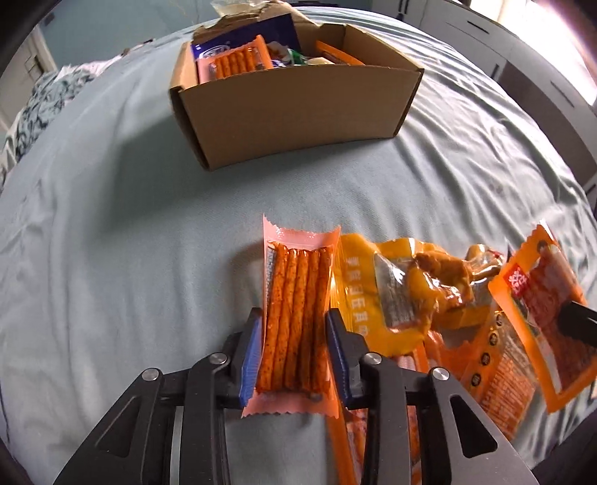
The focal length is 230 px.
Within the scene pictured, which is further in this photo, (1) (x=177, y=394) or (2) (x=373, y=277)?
(2) (x=373, y=277)

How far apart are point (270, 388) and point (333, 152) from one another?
0.173m

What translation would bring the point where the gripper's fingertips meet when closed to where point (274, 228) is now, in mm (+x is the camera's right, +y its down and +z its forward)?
(-13, -51, 12)

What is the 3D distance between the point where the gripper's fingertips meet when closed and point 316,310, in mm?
15

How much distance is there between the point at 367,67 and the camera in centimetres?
10.5

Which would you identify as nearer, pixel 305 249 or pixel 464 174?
pixel 305 249

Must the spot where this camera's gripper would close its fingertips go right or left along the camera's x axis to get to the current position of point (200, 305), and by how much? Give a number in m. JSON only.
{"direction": "left", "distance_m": 0.058}

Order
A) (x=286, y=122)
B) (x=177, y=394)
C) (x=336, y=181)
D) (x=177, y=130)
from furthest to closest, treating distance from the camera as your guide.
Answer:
(x=177, y=130)
(x=336, y=181)
(x=286, y=122)
(x=177, y=394)

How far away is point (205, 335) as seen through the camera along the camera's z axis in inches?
4.79

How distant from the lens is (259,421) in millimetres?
105

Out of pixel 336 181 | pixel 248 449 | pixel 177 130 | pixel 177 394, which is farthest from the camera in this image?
pixel 177 130

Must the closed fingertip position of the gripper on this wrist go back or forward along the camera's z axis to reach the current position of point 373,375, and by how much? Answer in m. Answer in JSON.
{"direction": "back", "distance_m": 0.062}

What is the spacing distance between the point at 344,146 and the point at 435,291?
0.435 feet

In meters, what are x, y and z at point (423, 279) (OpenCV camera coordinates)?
(0.073, 0.014, 0.117)

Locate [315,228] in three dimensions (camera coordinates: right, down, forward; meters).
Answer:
(0.012, -0.016, 0.146)

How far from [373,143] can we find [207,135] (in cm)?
13.6

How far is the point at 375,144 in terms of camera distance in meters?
0.176

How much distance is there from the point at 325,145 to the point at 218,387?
0.179 m

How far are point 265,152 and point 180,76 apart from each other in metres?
0.088

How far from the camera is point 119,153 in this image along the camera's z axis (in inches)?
6.97

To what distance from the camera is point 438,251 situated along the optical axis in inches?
5.01

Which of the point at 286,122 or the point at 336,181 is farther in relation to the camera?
the point at 336,181

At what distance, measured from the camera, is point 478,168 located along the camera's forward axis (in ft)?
0.568

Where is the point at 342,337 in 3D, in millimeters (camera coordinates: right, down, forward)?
(19, 35, 92)

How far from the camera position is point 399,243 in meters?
0.138

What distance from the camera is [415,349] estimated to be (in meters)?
0.109

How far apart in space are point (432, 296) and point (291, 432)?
0.365 feet
